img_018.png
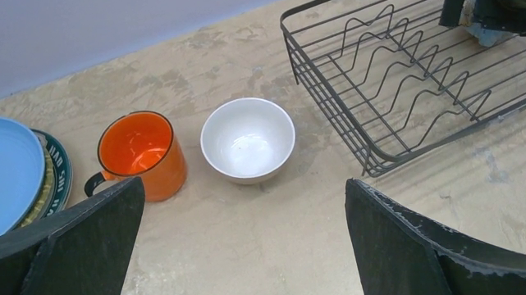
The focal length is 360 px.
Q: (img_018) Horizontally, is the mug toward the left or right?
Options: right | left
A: left
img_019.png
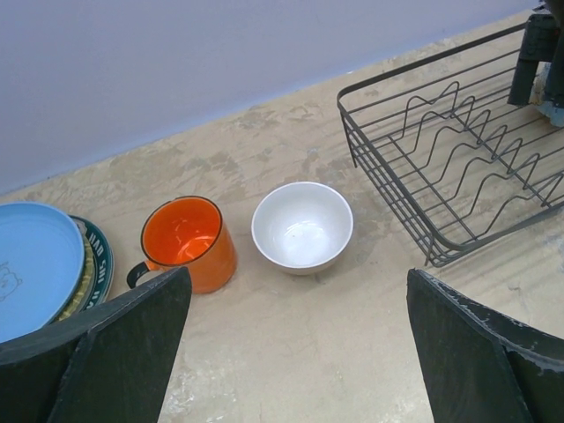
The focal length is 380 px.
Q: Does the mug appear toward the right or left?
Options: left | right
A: left
